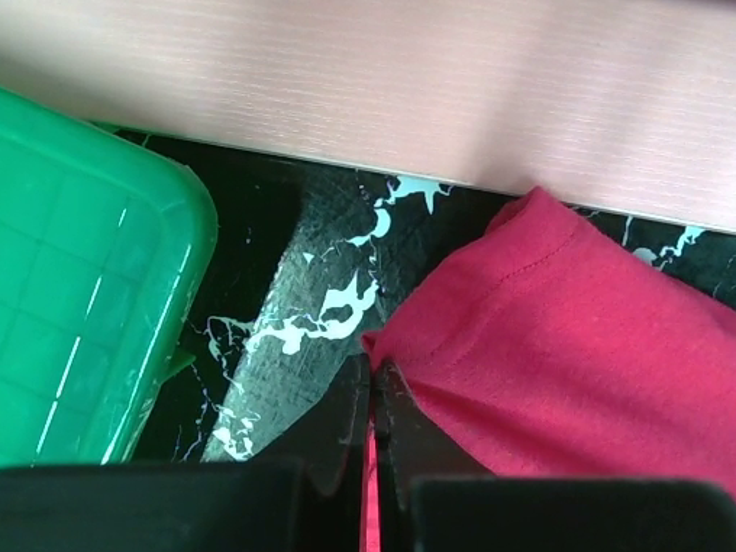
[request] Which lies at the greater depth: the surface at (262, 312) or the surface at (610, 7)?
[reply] The surface at (262, 312).
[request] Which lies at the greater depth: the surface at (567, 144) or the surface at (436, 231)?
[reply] The surface at (436, 231).
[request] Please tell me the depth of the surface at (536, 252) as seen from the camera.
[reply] Approx. 180 millimeters.
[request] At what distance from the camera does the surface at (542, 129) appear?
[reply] Approx. 168 millimeters.
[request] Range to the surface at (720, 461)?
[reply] Approx. 192 millimeters.
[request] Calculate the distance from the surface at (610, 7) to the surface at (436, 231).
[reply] Approx. 85 millimeters.
